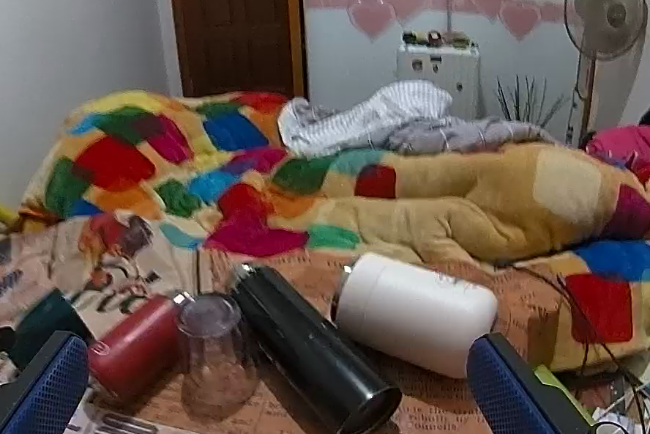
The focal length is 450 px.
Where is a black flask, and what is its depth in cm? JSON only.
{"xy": [318, 358], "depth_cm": 34.0}
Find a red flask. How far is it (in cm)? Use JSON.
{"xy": [135, 347], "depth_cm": 37.6}
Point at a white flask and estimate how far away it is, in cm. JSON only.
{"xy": [415, 324], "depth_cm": 35.2}
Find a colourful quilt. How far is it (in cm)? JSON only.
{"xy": [360, 195], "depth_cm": 85.0}
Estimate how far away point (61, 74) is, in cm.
190.0
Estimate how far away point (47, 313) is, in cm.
40.7
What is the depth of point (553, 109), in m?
1.94
